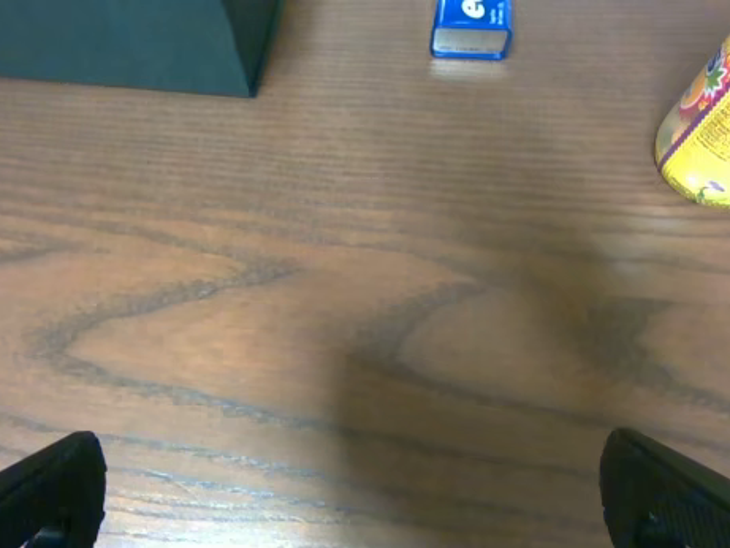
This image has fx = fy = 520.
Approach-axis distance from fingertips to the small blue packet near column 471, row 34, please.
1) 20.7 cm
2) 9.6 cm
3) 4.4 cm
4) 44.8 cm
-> 1) 20.7 cm
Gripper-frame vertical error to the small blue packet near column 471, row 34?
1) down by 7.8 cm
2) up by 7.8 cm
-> 2) up by 7.8 cm
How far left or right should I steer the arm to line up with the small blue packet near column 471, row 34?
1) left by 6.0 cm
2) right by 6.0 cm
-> 2) right by 6.0 cm
